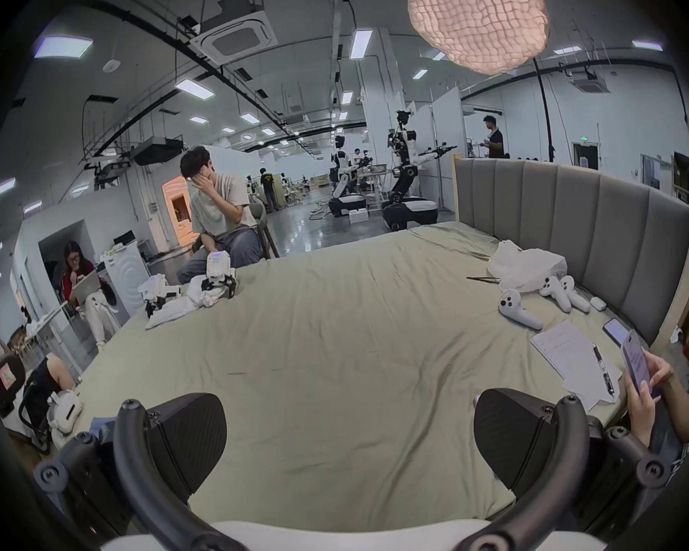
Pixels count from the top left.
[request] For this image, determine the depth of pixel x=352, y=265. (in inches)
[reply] 34 in
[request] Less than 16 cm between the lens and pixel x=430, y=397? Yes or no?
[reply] no
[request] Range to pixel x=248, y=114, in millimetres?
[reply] 5473 mm
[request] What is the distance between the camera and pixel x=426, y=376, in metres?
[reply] 0.36 m
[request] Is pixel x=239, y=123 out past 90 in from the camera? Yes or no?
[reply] yes
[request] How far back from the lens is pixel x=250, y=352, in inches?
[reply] 20 in
